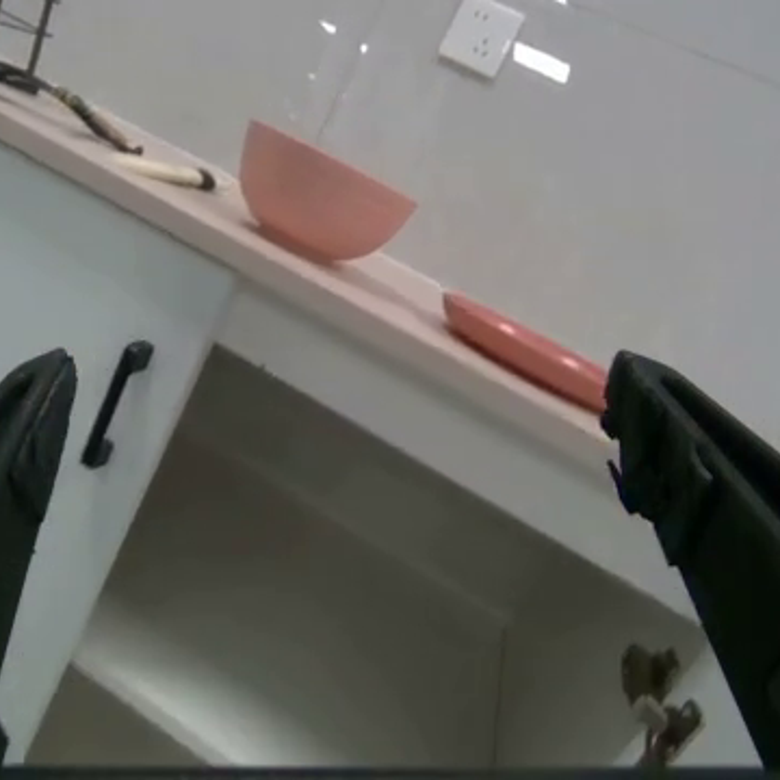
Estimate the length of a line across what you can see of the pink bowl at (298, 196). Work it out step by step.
Real span ≈ 12.2 cm
Edge pixels: (240, 165), (383, 242)
Apparent span = √((383 − 240)² + (242 − 165)²) = 162 px
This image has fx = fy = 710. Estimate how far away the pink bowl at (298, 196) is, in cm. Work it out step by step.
Distance from the camera = focal length × real span / apparent span = 710 × 12.2 / 162 = 53.5 cm
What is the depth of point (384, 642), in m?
0.757
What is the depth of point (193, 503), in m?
0.836
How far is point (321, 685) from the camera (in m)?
0.660
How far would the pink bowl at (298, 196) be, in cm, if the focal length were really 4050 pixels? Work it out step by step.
Distance from the camera = focal length × real span / apparent span = 4050 × 12.2 / 162 = 305.0 cm
